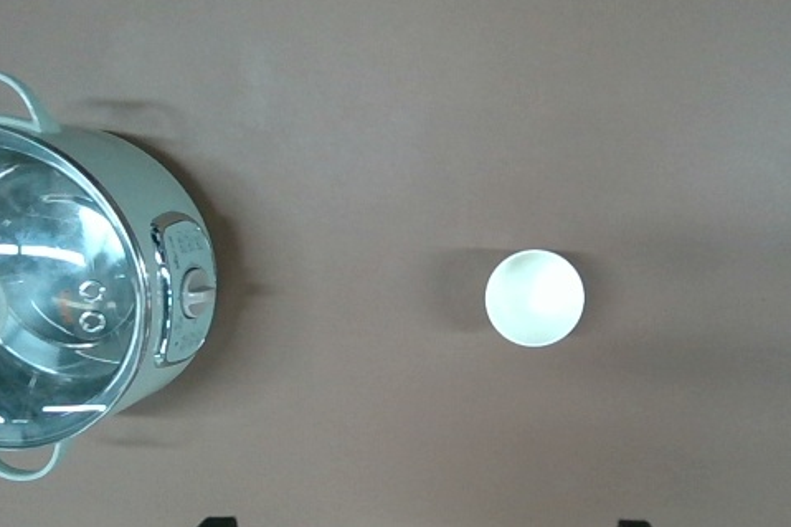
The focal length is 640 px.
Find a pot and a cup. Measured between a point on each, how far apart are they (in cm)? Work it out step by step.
Pot: at (75, 271), depth: about 53.5 cm
Cup: at (534, 293), depth: about 51.8 cm
Gap in the image plane: about 38.5 cm
Depth gap = 53.5 - 51.8 = 1.7 cm
Distance = sqrt(gap in the image plane^2 + depth gap^2) = sqrt(38.5^2 + 1.7^2) = 38.5 cm
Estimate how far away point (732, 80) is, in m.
0.542
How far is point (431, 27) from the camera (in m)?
0.539
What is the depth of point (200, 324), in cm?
52.5
